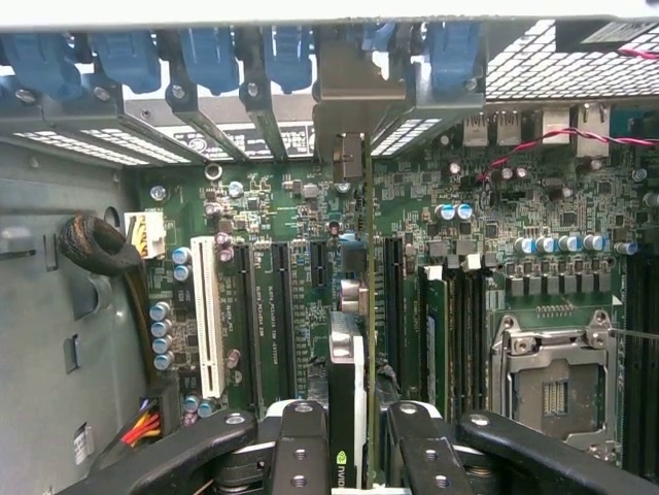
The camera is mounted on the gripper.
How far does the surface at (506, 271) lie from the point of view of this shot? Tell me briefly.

The surface at (506, 271) is at a depth of 23.0 cm.

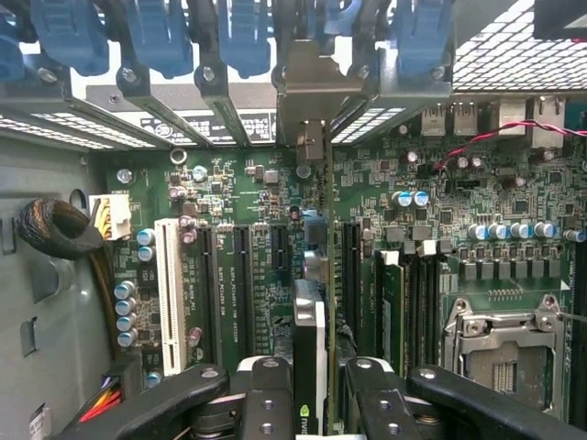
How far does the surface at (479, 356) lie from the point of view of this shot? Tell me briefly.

The surface at (479, 356) is at a depth of 21.6 cm.

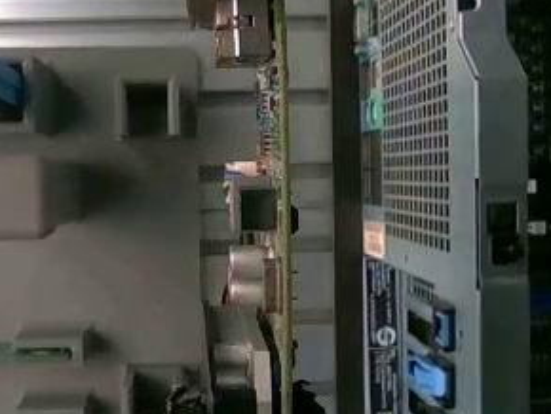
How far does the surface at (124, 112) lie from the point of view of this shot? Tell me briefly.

The surface at (124, 112) is at a depth of 35.2 cm.

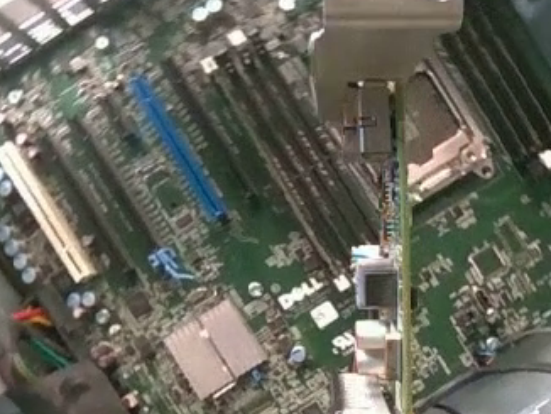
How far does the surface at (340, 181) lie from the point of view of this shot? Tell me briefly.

The surface at (340, 181) is at a depth of 37.8 cm.

